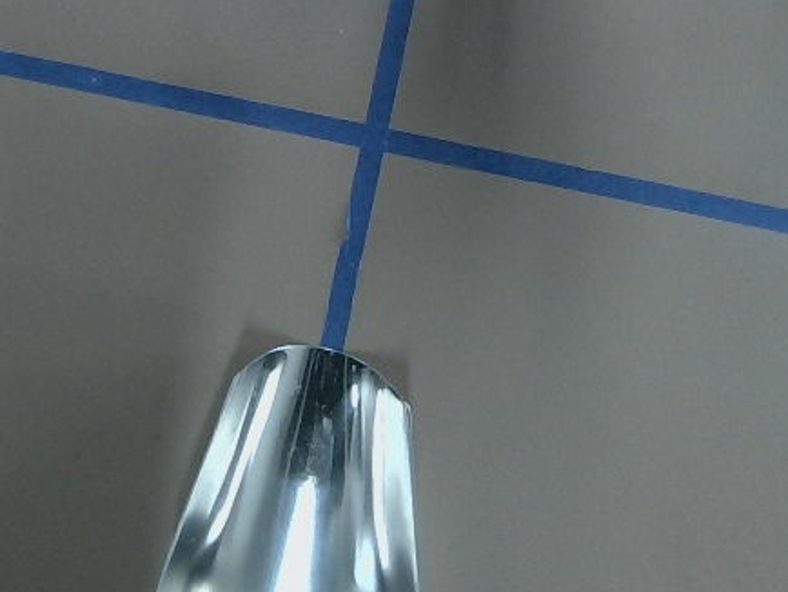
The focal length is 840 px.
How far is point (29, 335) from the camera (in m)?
0.340
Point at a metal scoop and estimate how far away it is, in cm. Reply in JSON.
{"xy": [296, 529], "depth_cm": 31.4}
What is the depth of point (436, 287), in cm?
34.4
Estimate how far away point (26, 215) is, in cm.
34.2
